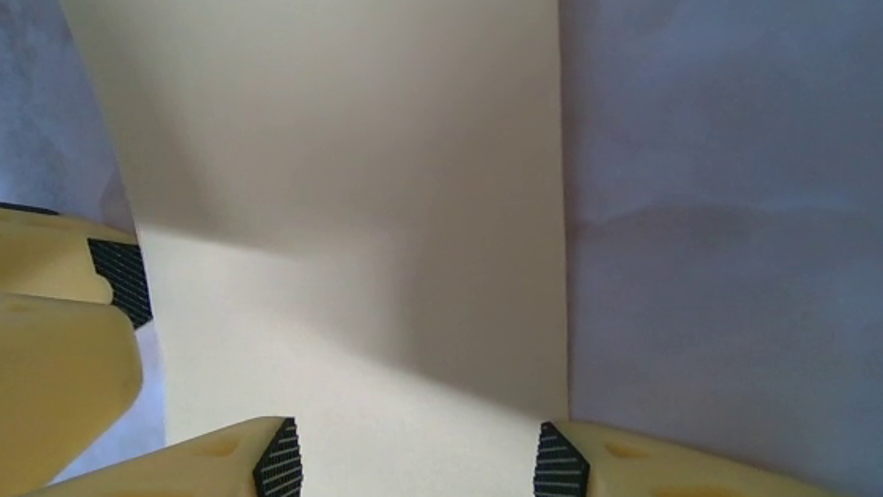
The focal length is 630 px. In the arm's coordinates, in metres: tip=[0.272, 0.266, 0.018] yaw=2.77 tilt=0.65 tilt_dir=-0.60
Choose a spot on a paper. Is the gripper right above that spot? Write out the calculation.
Paper: pixel (328, 62)
Where the gripper would land: (457, 417)
Gap right in the image ≈ -0.024 m
Gap up in the image ≈ 0.054 m
Image right, in the arm's axes = (cos(yaw), sin(yaw)) = (cos(2.77), sin(2.77)) = (-0.932, 0.363)
Image up, in the arm's axes = (-sin(yaw), cos(yaw)) = (-0.363, -0.932)
Move = gap right · image right + gap up · image up = -0.024 · (-0.932, 0.363) + 0.054 · (-0.363, -0.932) = (0.003, -0.059) m
Goal = tip + move = (0.272, 0.266) + (0.003, -0.059) = (0.275, 0.207) m
Length of the move = √(0.003² + (-0.059)²) = 0.059 m
Lined up (within 0.02 m)? 0.059 ≥ 0.02, so no
